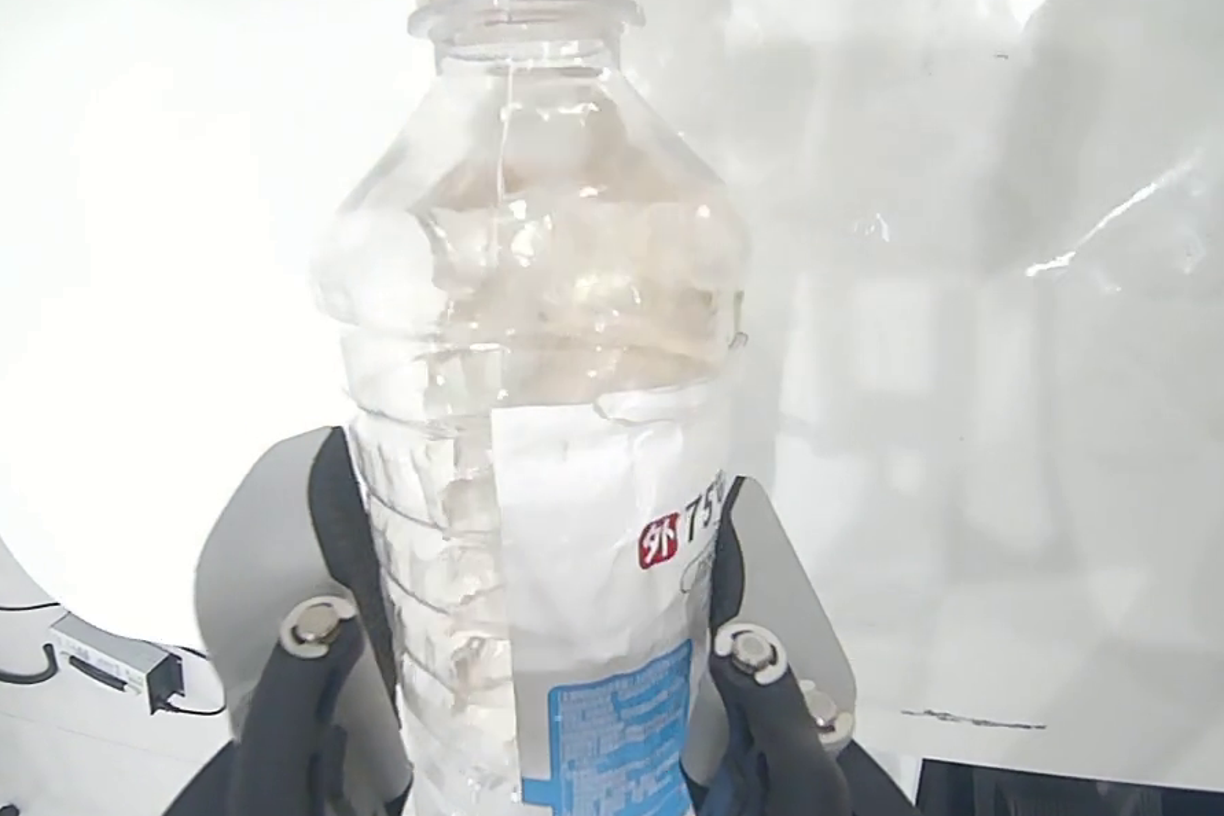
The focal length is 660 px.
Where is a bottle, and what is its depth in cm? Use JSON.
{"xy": [529, 280], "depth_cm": 7.9}
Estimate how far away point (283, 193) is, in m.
0.16
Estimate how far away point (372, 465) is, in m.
0.10
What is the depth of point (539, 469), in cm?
8.6
